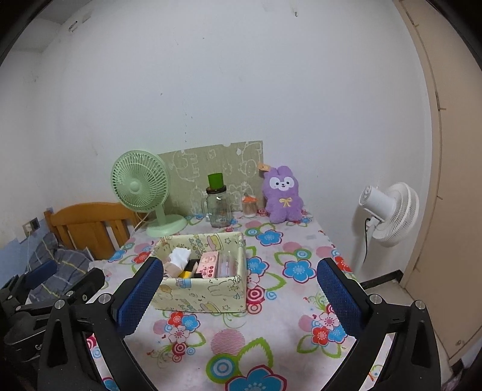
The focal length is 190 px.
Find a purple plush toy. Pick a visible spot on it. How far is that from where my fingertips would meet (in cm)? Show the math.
Where the fingertips would meet: pixel (241, 257), depth ≈ 12.9 cm
Purple plush toy: pixel (280, 185), depth ≈ 65.0 cm
Ahead = object depth - fingertip depth = 65.0 - 12.9 = 52.1 cm
Right of the fingertips ≈ 14.4 cm
Down from the fingertips ≈ -11.0 cm
Total distance = √(ahead² + right² + down²) = √(52.1² + 14.4² + (-11.0)²) = 55.2 cm
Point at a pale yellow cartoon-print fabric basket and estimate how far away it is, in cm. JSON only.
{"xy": [225, 294], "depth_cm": 28.5}
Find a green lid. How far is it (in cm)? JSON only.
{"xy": [216, 182], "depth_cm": 61.6}
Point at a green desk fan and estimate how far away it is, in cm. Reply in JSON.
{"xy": [139, 180], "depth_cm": 51.0}
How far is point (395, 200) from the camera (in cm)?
56.8
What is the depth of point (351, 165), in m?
0.710
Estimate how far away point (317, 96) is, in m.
0.612
